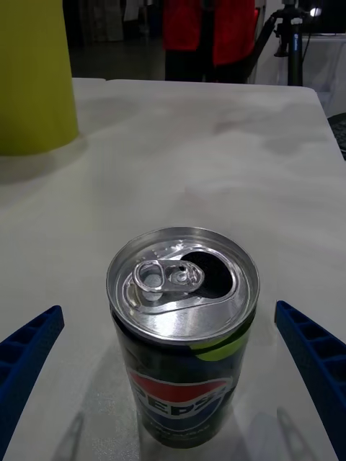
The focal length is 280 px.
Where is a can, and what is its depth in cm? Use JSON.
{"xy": [183, 319], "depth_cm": 8.7}
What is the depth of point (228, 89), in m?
0.739
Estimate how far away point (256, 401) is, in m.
0.160
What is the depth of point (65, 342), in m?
0.191
